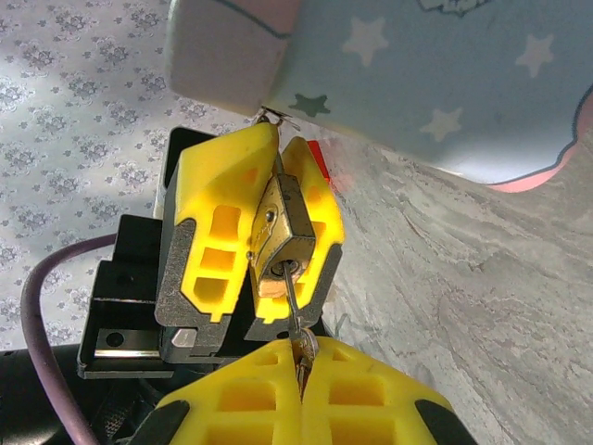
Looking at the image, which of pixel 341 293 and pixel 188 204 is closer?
pixel 188 204

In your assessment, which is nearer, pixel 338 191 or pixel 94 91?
pixel 338 191

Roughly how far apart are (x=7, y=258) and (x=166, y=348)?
0.749 meters

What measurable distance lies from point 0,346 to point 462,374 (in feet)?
2.783

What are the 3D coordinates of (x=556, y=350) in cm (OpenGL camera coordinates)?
(9.6, -4.8, -13.3)

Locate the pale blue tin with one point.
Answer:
(445,84)

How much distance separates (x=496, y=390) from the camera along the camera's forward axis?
0.559 feet

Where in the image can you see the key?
(293,302)

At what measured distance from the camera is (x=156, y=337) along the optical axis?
14.2 centimetres

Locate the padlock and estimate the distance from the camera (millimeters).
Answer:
(283, 227), 97 millimeters

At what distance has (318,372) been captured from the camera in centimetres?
7.3

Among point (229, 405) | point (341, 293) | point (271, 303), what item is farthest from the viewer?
point (341, 293)

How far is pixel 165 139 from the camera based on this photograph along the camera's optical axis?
70.8 cm

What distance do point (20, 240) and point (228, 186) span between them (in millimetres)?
767

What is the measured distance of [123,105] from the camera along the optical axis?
27.07 inches

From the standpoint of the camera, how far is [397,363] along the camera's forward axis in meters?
0.284

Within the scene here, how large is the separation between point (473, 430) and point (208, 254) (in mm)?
179

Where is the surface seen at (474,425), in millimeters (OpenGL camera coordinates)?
(95, -108, -192)

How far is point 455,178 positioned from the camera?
179 millimetres

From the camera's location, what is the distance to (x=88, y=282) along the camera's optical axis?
0.713m
